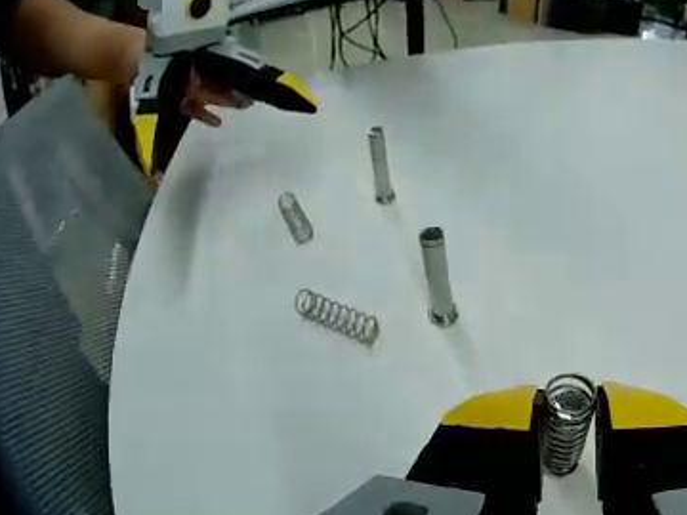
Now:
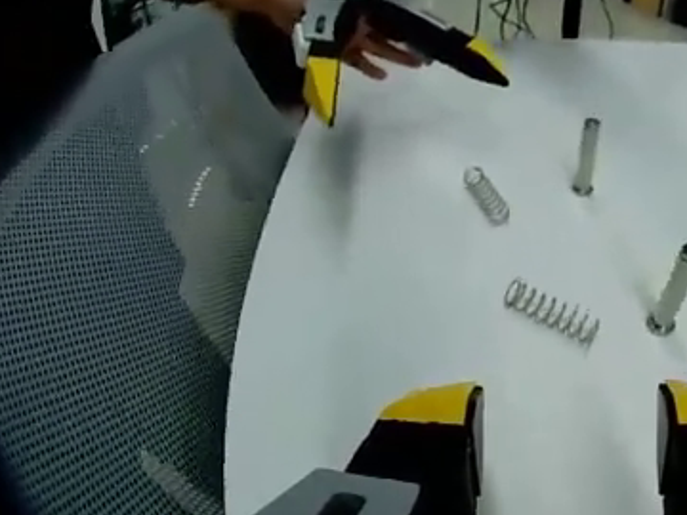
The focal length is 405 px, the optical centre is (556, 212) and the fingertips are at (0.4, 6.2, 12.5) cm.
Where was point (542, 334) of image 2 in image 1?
[333, 339]
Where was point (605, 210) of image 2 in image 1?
[404, 214]
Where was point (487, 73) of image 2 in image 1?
[298, 103]
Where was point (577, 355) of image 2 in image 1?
[362, 356]
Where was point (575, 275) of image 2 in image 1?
[366, 280]
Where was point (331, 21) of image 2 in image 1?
[157, 79]
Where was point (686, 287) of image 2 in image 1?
[445, 273]
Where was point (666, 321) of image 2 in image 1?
[446, 311]
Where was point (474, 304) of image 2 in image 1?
[277, 318]
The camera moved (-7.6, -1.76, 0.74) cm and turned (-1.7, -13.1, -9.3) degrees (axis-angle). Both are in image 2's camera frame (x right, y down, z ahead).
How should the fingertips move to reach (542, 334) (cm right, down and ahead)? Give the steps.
In image 1: (333, 339)
Lens distortion: too large to triangulate
Depth by eye ≈ 20.1 cm
Right of the camera ≈ -0.7 cm
Down from the camera ≈ 6.3 cm
From the fingertips = (right, down, depth) − fingertips = (-0.7, 6.3, 20.1) − (0.4, 6.2, 12.5) = (-1.1, 0.1, 7.6) cm
If I closed now, would that point be between the fingertips? no
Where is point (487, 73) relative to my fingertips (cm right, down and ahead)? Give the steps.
In image 1: (298, 103)
Lens distortion: too large to triangulate
Depth by eye ≈ 30.6 cm
Right of the camera ≈ -5.5 cm
Down from the camera ≈ -11.1 cm
From the fingertips = (right, down, depth) − fingertips = (-5.5, -11.1, 30.6) − (0.4, 6.2, 12.5) = (-5.9, -17.3, 18.1) cm
If I closed now, would that point be between the fingertips? no
